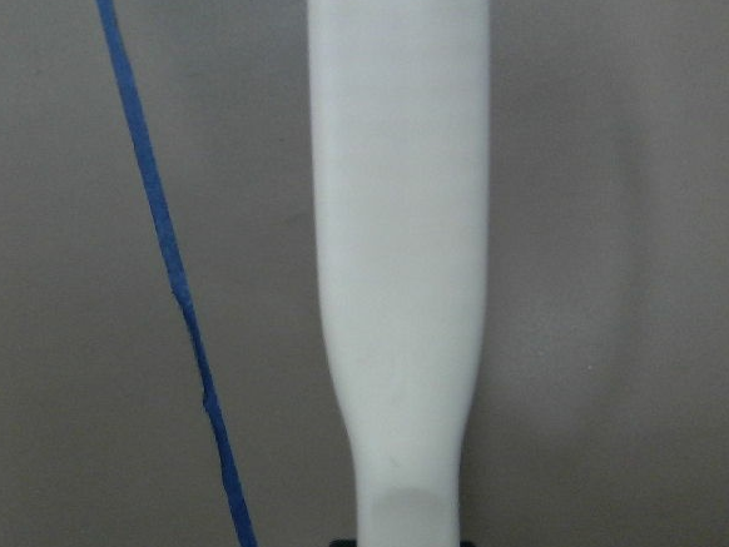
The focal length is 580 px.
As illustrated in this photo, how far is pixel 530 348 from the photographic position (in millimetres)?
301

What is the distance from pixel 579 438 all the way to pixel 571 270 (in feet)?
0.29

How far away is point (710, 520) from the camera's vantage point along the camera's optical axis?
0.31 meters

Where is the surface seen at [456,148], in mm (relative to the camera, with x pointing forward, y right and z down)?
(115, 18, -25)

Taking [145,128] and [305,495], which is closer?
[145,128]

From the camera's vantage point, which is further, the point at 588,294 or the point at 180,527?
the point at 180,527

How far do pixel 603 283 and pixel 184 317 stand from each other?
0.719 ft

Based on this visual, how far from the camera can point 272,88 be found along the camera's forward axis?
0.29 m

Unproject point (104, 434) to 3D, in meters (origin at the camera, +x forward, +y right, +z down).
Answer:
(0.329, -0.148, 0.092)

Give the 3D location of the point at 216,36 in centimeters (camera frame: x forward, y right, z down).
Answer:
(28.9, -7.5, -12.0)

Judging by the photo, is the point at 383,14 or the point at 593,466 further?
the point at 593,466

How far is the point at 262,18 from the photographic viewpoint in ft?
0.94

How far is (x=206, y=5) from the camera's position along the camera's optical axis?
28.7cm

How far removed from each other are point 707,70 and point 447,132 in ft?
0.74

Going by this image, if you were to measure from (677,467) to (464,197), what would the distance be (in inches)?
10.30

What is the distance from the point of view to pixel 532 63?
27.9 centimetres

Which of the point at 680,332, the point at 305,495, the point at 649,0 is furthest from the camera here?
the point at 305,495

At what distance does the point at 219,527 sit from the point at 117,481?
0.07 m

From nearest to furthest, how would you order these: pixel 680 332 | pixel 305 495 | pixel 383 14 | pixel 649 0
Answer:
1. pixel 383 14
2. pixel 649 0
3. pixel 680 332
4. pixel 305 495

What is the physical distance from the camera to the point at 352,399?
0.12 meters

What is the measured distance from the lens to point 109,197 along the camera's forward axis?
306 millimetres

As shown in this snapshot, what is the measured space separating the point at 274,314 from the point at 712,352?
0.731 ft

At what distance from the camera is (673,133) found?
0.28 metres
